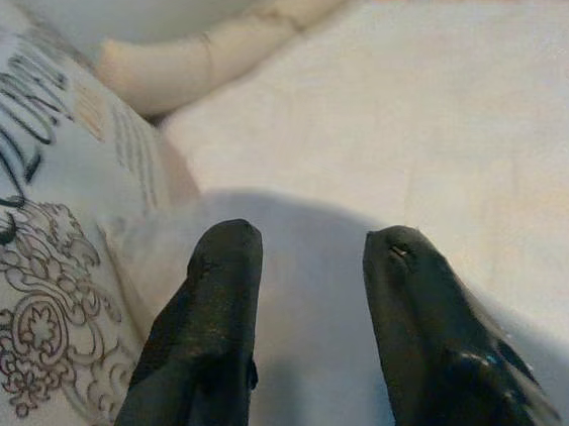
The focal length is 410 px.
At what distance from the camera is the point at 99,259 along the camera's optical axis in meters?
0.242

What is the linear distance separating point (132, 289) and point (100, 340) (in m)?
0.056

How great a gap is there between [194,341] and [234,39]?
3.324 ft

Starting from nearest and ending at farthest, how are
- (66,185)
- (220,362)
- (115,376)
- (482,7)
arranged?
(220,362), (115,376), (66,185), (482,7)

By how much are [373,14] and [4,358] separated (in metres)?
0.987

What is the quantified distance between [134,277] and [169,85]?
730mm

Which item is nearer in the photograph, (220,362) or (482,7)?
(220,362)

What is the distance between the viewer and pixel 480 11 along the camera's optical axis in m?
0.823

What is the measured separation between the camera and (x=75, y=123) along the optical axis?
0.348m

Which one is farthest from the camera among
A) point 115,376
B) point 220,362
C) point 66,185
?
point 66,185

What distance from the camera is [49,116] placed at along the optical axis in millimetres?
319

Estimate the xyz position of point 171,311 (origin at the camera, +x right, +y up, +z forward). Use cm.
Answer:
(-2.0, -1.7, 7.2)

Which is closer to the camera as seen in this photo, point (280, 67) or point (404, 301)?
point (404, 301)

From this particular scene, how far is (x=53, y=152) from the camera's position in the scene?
0.286m

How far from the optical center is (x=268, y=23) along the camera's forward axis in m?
1.015

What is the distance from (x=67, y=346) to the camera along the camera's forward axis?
0.175m

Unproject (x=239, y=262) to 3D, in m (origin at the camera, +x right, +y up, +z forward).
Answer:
(-0.008, -0.009, 0.075)

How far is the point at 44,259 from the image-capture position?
0.662 ft

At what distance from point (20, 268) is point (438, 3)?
0.955 m

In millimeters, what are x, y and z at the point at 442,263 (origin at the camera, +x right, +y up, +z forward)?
(31, -10, 82)

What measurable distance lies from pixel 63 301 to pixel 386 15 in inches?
36.59

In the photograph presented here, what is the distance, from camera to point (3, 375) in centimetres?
14.4
